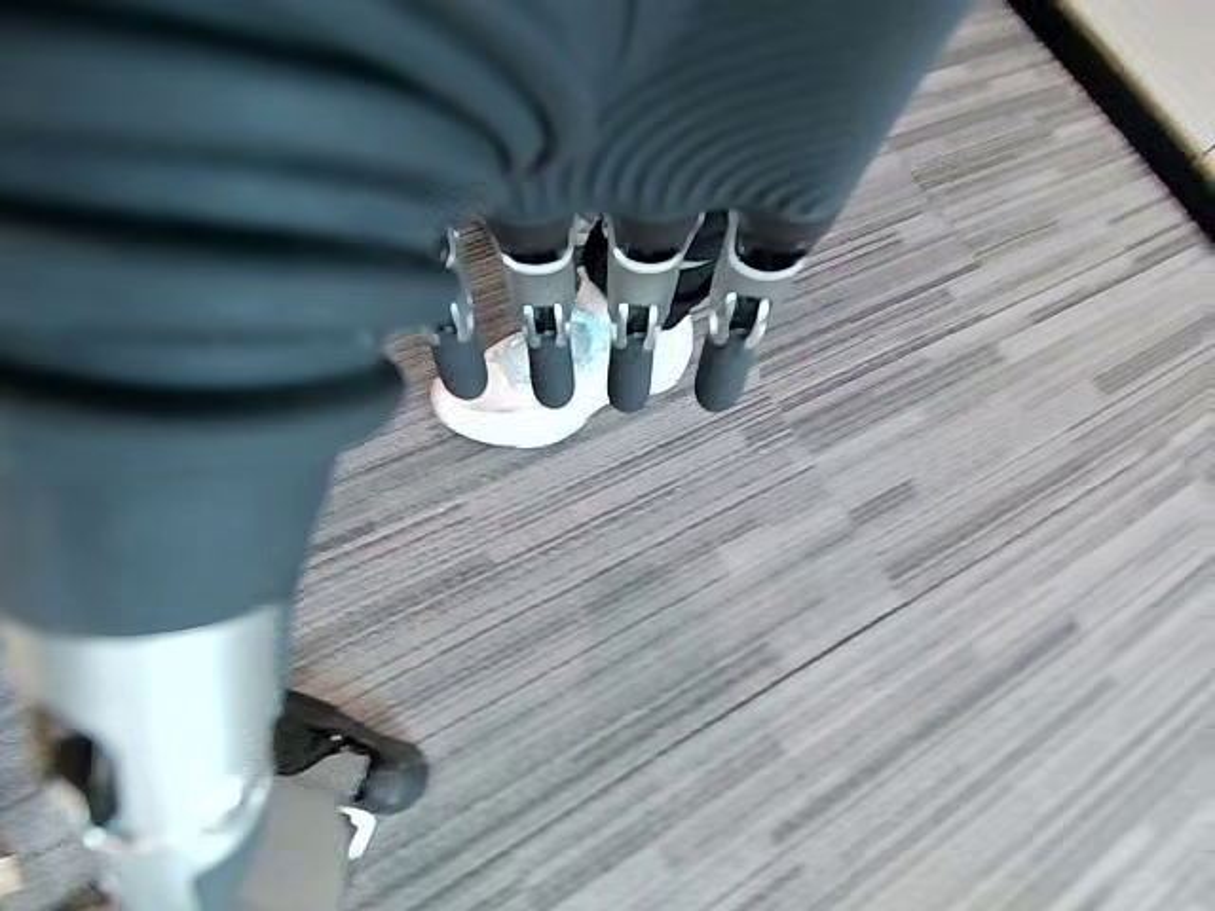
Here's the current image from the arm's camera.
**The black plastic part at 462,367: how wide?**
1.2 cm.

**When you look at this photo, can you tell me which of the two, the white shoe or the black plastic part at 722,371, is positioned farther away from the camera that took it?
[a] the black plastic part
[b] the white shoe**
b

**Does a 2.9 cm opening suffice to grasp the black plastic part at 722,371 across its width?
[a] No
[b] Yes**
b

